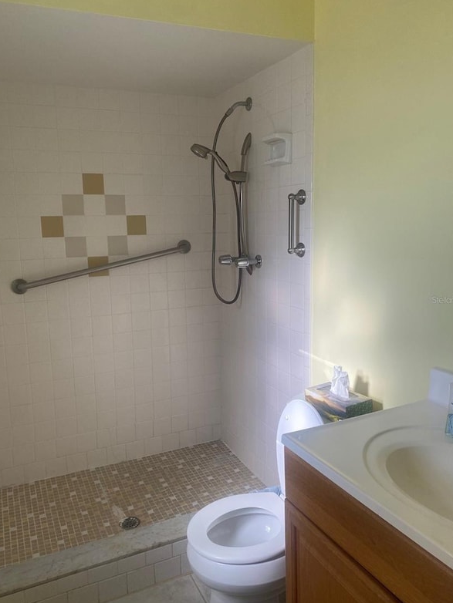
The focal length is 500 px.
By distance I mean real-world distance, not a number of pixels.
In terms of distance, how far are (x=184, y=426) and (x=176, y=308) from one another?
693 mm

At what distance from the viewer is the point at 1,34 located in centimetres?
176

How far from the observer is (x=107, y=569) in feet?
6.45

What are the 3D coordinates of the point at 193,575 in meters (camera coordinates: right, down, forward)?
(-0.14, 1.14, 2.10)

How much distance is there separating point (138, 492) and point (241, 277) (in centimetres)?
117

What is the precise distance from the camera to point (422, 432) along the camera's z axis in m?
1.28

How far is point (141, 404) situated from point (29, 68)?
174 centimetres

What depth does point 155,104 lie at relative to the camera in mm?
2594

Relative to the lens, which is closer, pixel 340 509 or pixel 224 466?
pixel 340 509

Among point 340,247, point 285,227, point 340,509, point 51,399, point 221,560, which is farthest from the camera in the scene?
point 51,399

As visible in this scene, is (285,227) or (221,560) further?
(285,227)

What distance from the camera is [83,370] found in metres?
2.63

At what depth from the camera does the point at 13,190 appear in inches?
93.3

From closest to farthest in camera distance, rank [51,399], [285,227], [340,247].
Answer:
1. [340,247]
2. [285,227]
3. [51,399]

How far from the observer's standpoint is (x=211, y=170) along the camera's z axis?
2.65m

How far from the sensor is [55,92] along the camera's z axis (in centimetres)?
239

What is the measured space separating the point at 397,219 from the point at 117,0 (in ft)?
3.67

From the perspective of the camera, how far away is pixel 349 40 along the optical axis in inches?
66.4

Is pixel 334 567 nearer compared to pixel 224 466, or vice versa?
pixel 334 567

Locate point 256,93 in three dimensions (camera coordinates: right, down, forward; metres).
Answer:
(0.14, -0.95, 2.30)

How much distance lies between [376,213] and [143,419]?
1784mm

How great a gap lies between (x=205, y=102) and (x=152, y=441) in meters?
1.89

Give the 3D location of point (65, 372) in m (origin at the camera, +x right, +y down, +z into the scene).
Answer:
(-0.83, 0.37, 2.59)
